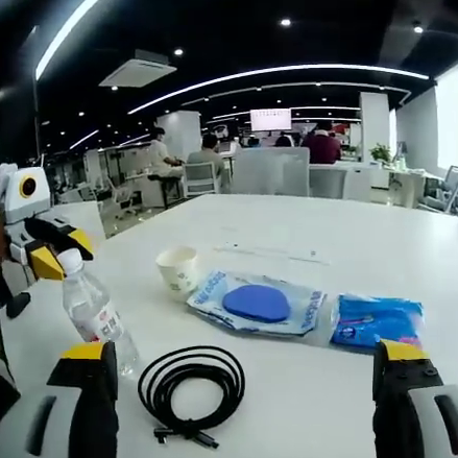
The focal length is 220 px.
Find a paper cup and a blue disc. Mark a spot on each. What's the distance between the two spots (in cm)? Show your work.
Paper cup: pixel (177, 268), depth ≈ 35.4 cm
Blue disc: pixel (255, 303), depth ≈ 35.1 cm
Offset across the image ≈ 13.9 cm
Depth offset = 35.4 − 35.1 = 0.3 cm
Straight-line distance = √(offset across the image² + depth offset²) = √(13.9² + 0.3²) = 13.9 cm
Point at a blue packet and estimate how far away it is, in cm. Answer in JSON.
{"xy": [378, 320], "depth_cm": 25.0}
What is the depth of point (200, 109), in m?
5.367
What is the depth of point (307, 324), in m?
0.285
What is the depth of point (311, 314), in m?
0.296
